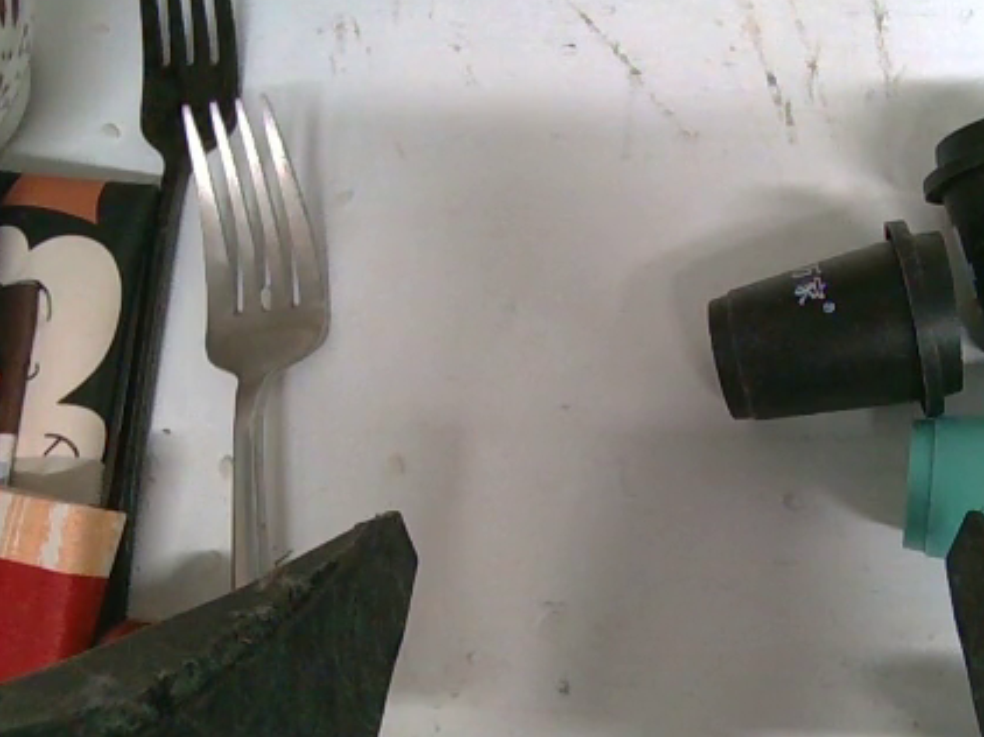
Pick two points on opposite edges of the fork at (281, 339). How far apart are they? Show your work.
Real size: about 2.6 cm
Endpoints: (206, 347), (324, 335)
Apparent size = sqrt((324 - 206)^2 + (347 - 335)^2) = 119 px
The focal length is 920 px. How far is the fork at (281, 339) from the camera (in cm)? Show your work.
Depth = focal length * real size / apparent size = 920 * 2.6 / 119 = 20.1 cm
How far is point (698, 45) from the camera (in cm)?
20.8
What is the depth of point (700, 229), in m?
0.197
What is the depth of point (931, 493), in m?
0.158
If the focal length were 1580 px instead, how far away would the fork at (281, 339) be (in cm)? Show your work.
Depth = focal length * real size / apparent size = 1580 * 2.6 / 119 = 34.5 cm
